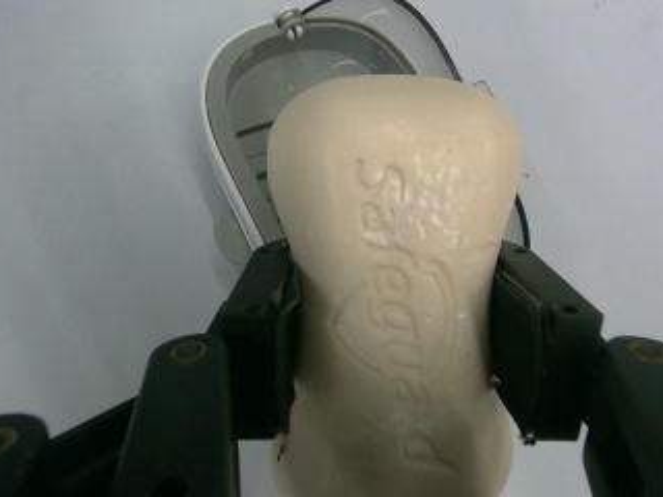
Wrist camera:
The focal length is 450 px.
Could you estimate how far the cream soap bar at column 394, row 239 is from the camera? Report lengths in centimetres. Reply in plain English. It's roughly 7.8cm from the lens.
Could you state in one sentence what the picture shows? The picture shows a gripper holding a cream bar of Safeguard soap in front of an open grey and white container on a pale surface.
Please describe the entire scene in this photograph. A dark two-jawed gripper holds a cream-coloured bar of soap, narrowed at the middle, with the word "Safeguard" embossed on it. Behind the soap is an open grey and white container with a transparent lid. Both are seen against a plain, pale surface.
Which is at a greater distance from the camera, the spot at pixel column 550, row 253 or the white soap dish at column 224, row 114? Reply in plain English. The spot at pixel column 550, row 253 is further.
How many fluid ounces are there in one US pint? One US pint contains 16 US fluid ounces.
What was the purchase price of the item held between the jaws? The price cannot be determined from the photograph.
